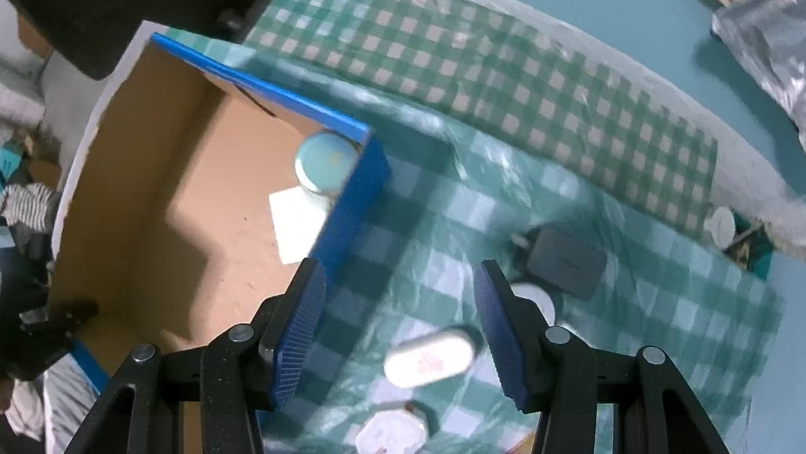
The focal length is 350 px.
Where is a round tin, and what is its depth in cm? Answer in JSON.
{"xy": [326, 162], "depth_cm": 20.7}
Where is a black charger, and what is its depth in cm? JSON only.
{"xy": [565, 262], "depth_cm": 23.1}
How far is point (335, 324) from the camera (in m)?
0.27
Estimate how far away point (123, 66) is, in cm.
34.8
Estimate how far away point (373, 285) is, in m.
0.28
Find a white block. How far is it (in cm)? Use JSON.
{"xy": [298, 225], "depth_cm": 25.9}
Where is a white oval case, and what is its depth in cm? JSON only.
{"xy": [431, 358], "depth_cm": 23.7}
